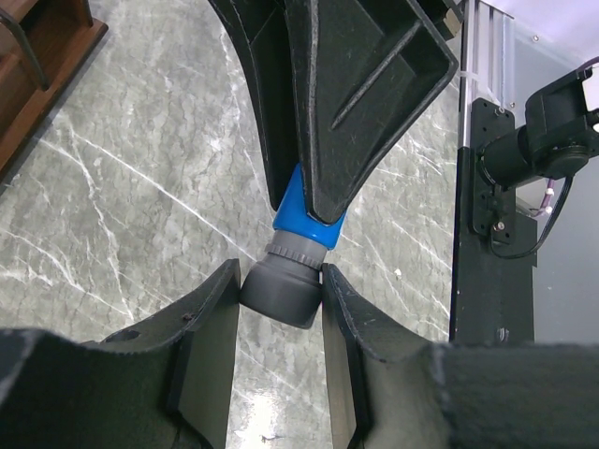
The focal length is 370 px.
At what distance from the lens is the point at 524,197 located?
49.7 cm

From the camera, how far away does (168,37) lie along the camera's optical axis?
0.373 metres

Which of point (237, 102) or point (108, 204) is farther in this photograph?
point (237, 102)

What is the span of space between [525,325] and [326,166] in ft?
1.399

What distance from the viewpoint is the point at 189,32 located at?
38.3 cm

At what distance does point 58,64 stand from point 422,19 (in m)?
0.318

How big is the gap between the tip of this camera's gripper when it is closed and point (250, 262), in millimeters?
201

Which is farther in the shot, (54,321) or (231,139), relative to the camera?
(231,139)

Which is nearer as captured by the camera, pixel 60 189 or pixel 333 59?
pixel 333 59

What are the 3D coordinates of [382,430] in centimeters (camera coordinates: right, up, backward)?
(1.3, -3.2, -5.6)

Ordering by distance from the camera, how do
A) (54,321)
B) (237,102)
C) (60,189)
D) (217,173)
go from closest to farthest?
(54,321) < (60,189) < (217,173) < (237,102)

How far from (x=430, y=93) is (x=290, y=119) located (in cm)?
5.9

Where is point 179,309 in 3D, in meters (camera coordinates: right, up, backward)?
(-0.030, -0.021, -0.093)

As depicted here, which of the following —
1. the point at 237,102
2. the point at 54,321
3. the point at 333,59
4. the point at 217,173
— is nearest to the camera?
the point at 333,59

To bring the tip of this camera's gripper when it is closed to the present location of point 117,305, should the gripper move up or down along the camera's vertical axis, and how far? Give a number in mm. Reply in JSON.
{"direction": "down", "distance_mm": 47}

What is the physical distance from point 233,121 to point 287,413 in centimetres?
28.6

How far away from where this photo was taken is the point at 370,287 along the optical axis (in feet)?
1.256

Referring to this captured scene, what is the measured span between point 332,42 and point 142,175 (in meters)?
0.257

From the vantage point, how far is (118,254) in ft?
1.012

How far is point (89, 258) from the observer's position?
300 mm

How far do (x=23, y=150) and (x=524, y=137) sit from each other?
50.2cm

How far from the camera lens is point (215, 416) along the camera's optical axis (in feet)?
0.312

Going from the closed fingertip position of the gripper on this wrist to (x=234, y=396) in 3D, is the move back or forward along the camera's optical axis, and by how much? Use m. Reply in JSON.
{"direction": "forward", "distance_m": 0.163}

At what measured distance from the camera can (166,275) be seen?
318mm

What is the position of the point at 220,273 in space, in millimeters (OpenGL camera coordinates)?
(-27, -16, -126)

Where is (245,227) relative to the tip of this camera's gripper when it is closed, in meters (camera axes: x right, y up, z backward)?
(-0.045, 0.017, -0.203)

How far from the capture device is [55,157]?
310 mm
